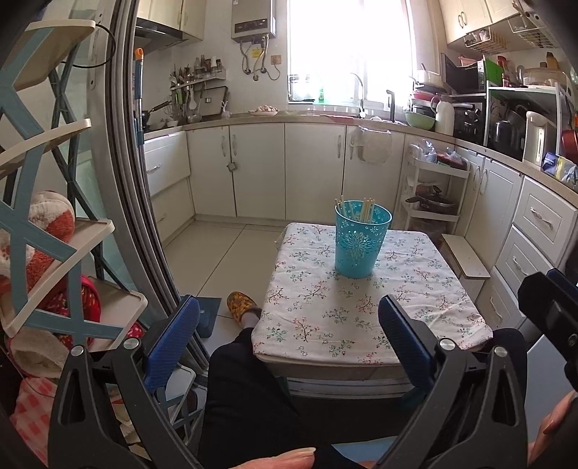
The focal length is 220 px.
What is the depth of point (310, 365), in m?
0.33
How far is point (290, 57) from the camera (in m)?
1.42
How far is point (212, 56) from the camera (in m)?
1.41
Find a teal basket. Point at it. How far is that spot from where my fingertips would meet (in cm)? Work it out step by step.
Where the fingertips would meet: at (287, 292), depth ≈ 13.1 cm
Teal basket: at (358, 241), depth ≈ 46.6 cm
Ahead = object depth - fingertip depth = 46.6 - 13.1 = 33.5 cm
Right of the fingertips ≈ 15.3 cm
Down from the fingertips ≈ -1.9 cm
Distance = √(ahead² + right² + down²) = √(33.5² + 15.3² + (-1.9)²) = 36.9 cm
